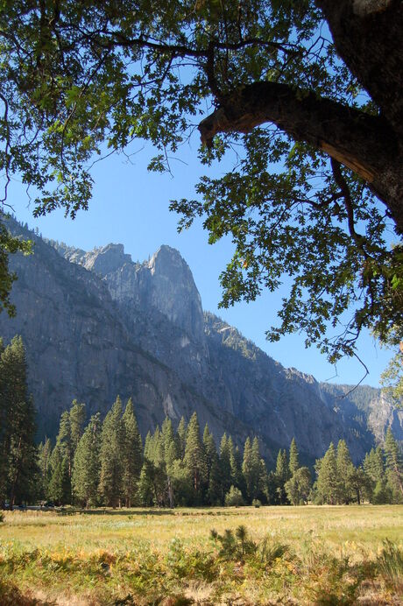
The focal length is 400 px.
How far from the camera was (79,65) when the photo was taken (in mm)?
6223

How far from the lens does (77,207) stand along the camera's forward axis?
6.88m

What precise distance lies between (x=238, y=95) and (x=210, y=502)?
7844 cm

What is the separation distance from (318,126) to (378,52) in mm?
1032

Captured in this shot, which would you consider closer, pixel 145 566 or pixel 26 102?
pixel 26 102

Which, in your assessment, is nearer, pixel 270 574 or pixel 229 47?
pixel 229 47

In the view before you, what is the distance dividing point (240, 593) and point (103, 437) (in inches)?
2463

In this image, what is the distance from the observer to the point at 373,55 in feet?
11.8

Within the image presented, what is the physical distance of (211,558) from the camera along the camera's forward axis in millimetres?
9195

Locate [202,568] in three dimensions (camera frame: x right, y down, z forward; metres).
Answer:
(0.03, 5.36, 8.05)

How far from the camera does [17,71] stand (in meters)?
6.43

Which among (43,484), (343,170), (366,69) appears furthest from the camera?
(43,484)

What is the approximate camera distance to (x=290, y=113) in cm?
477

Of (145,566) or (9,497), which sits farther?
(9,497)

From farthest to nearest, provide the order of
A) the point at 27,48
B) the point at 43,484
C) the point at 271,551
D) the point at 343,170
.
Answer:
the point at 43,484 → the point at 271,551 → the point at 343,170 → the point at 27,48

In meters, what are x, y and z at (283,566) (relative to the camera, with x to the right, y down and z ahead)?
(1.74, 5.60, 8.49)

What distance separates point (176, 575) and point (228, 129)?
7925 mm

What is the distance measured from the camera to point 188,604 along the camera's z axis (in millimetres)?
5883

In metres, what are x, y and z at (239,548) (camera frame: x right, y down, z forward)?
(1.00, 6.47, 10.52)

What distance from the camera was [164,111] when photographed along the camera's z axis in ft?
18.8

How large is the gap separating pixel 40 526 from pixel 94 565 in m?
18.8

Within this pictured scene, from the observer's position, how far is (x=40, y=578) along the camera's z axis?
7188mm

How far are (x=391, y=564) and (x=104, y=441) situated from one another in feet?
194
